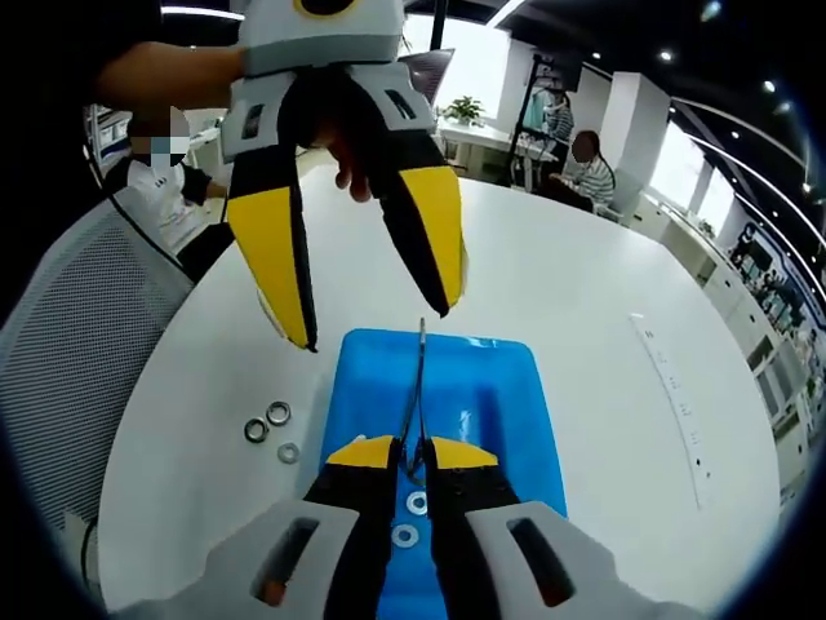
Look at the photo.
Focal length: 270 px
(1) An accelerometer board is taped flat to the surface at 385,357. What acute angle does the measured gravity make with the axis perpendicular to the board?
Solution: approximately 83°
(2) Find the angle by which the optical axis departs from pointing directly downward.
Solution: approximately 46°
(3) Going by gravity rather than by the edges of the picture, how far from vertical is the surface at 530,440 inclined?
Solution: approximately 7°
